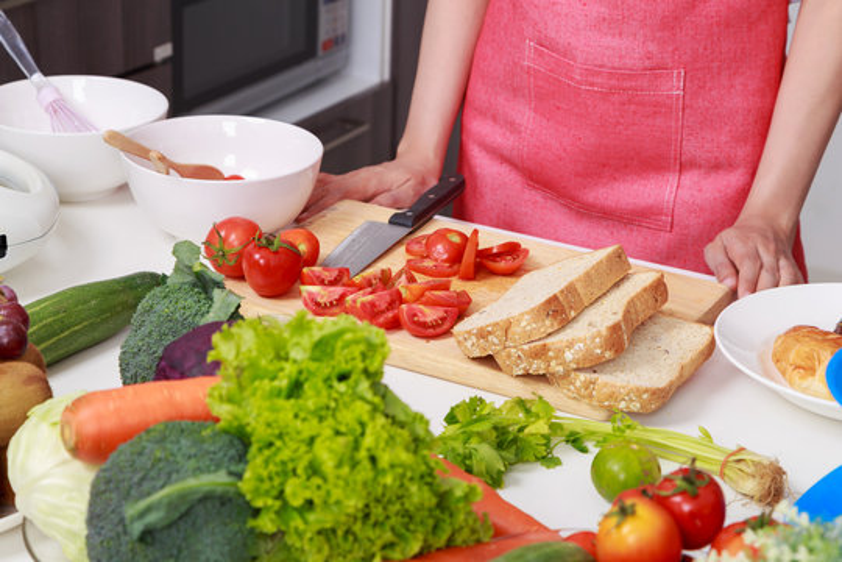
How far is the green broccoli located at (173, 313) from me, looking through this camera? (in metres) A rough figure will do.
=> Around 1.10 metres
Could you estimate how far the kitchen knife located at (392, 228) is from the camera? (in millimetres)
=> Around 1461 millimetres
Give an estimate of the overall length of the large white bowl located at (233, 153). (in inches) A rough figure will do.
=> Around 7 inches
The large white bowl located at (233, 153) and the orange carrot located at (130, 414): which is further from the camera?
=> The large white bowl
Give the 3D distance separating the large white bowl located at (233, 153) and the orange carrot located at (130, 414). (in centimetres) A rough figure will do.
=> Around 61 centimetres
